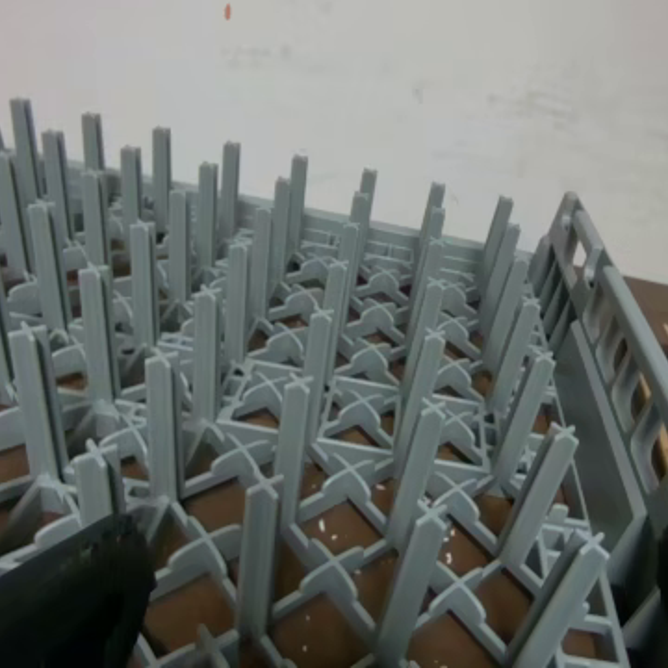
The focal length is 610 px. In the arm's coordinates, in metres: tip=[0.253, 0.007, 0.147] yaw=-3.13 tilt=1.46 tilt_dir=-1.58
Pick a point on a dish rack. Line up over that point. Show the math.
Dish rack: at (383, 372)
Going straight down, the gripper lands: below the image
Error right in the image ~ 0.019 m
Error up in the image ~ 0.241 m
Image right, in the arm's axes = (cos(yaw), sin(yaw)) = (cos(-3.13), sin(-3.13)) = (-1.000, -0.012)
Image up, in the arm's axes = (-sin(yaw), cos(yaw)) = (0.012, -1.000)
Move = error right * image right + error up * image up = 0.019 * (-1.000, -0.012) + 0.241 * (0.012, -1.000) = (-0.016, -0.241) m
New position = tip + move = (0.253, 0.007) + (-0.016, -0.241) = (0.237, -0.234) m
Distance to move = sqrt((-0.016)**2 + (-0.241)**2) = 0.242 m
Already lined up (within 0.02 m)? 0.242 >= 0.02, so no
